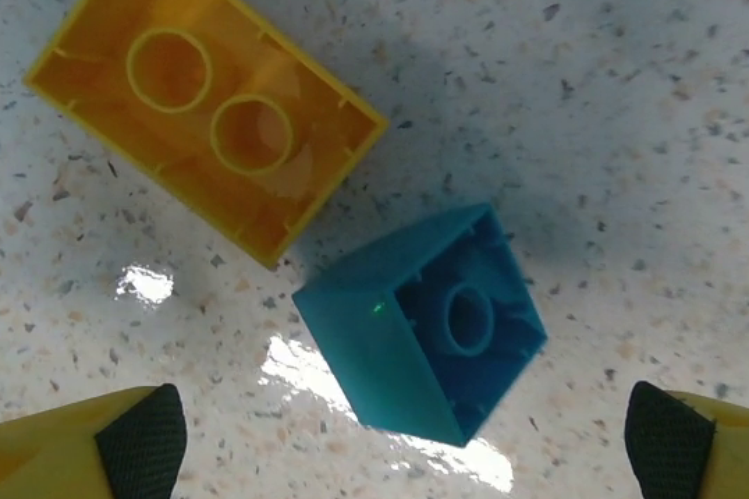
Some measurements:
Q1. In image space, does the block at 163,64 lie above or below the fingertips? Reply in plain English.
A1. In the image, the block at 163,64 is above the fingertips.

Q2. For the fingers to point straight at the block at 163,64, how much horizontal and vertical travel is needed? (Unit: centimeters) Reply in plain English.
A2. Correction is 4.1 cm left and 5.5 cm up.

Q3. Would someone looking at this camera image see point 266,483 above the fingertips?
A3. No.

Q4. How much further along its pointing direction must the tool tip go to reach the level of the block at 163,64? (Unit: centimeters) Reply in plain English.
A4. About 2.3 cm along the axis.

